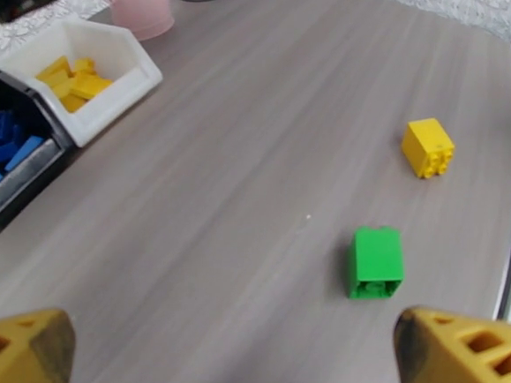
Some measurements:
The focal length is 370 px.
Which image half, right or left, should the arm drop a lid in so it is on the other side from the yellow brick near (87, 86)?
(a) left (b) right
b
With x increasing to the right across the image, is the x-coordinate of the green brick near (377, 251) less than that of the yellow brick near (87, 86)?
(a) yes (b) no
b
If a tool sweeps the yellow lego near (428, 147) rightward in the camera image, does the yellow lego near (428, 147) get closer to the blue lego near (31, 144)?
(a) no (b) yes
a
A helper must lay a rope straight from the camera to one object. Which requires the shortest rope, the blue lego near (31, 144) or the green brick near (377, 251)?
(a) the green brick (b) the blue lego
a
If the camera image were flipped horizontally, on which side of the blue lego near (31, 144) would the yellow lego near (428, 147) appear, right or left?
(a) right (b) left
b
